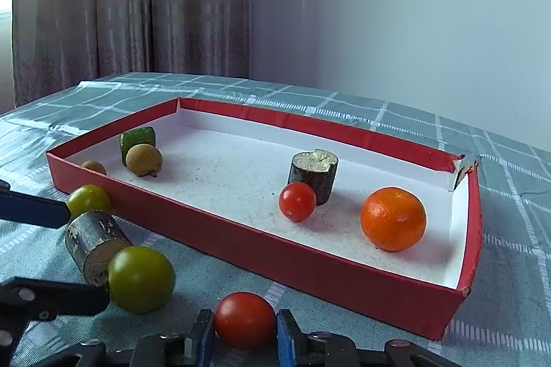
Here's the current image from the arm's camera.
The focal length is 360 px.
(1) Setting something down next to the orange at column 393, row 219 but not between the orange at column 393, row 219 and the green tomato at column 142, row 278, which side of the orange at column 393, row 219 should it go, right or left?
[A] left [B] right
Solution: [B]
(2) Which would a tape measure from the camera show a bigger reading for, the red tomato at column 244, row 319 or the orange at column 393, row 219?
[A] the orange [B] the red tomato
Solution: [A]
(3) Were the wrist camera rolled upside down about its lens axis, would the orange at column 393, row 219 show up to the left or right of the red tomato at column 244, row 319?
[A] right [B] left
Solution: [B]
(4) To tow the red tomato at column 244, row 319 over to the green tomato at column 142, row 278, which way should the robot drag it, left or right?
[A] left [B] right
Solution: [A]
